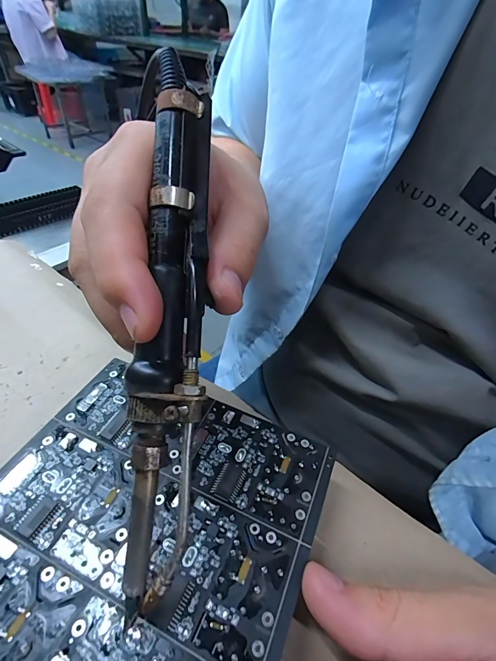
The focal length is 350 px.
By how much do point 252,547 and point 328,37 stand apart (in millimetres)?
269

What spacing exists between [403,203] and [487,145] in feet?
0.168

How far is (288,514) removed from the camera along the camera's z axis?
0.150m

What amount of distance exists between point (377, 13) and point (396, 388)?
214 mm

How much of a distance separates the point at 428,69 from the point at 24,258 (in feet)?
1.138

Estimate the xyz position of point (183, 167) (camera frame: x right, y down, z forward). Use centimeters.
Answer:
(-2.4, -6.1, 12.9)

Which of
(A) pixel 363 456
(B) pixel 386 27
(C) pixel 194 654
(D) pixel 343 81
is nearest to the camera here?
(C) pixel 194 654

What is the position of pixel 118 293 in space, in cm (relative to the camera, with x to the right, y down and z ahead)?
(-4.2, -1.2, 11.2)

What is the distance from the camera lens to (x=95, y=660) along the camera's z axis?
0.112 metres

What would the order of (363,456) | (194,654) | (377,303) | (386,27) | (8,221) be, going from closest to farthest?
(194,654), (386,27), (377,303), (363,456), (8,221)

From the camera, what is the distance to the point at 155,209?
0.419 ft

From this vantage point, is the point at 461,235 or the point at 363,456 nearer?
the point at 461,235

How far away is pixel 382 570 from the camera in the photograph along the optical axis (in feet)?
0.525

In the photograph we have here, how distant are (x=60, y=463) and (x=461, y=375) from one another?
0.245m

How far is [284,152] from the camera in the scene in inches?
9.22

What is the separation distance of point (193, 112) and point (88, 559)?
17.6 centimetres

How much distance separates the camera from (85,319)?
0.272m

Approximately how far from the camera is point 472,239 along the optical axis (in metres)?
0.198

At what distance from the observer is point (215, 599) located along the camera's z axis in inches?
4.96

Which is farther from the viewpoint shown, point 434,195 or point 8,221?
point 8,221

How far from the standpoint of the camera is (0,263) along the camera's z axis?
31.8 cm

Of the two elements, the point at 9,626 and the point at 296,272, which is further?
the point at 296,272

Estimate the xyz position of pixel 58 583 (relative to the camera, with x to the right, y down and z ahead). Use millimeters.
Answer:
(-70, 93, 127)
